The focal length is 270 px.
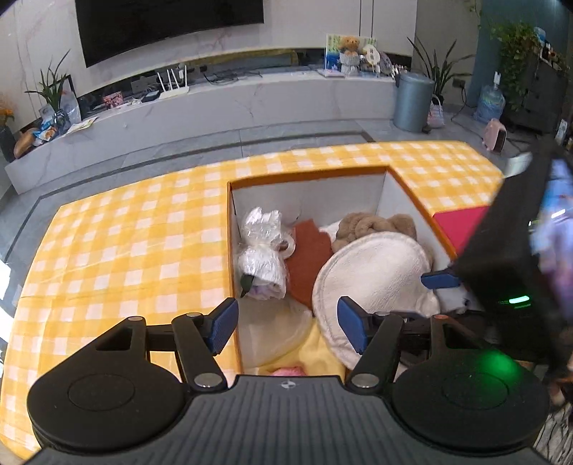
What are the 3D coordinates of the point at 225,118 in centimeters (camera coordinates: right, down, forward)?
(-37.7, -74.3, 150.2)

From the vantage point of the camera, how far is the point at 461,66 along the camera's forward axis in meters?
1.631

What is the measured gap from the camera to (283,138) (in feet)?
4.835

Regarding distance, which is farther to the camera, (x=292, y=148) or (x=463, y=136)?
(x=463, y=136)

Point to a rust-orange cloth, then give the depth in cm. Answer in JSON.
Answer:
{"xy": [310, 258], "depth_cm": 32.2}

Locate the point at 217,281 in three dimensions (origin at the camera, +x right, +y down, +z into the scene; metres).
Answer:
(-0.093, 0.056, 0.346)

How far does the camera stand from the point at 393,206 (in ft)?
1.087

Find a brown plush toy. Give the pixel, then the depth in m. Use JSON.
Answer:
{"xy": [372, 224], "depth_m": 0.299}

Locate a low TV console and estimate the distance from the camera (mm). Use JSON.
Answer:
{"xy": [215, 107], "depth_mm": 1436}

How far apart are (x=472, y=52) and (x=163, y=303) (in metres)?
2.778

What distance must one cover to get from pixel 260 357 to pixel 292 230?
0.167 meters

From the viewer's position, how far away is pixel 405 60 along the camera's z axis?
1.588 meters

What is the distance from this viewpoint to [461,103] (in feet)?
6.277

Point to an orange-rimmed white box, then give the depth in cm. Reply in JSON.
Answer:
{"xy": [308, 176], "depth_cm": 32.3}

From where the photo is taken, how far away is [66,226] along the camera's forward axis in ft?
1.448

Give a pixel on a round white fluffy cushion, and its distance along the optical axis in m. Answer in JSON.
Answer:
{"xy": [372, 279], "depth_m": 0.253}

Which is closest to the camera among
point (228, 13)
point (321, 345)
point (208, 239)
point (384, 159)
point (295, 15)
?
point (321, 345)

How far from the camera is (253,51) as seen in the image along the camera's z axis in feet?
4.696

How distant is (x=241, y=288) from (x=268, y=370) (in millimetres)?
92

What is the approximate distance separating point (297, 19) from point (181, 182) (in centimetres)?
154.0

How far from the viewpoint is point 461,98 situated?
1879 millimetres

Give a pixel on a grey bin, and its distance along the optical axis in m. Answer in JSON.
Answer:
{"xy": [412, 100], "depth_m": 1.424}

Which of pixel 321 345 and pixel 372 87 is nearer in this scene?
pixel 321 345
